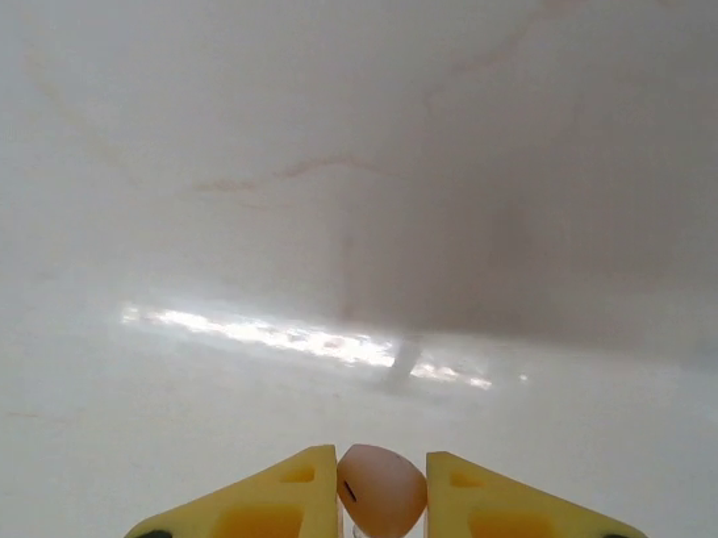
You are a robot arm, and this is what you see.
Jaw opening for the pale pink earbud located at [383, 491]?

0.6 inches.

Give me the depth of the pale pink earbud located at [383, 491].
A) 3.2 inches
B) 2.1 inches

A

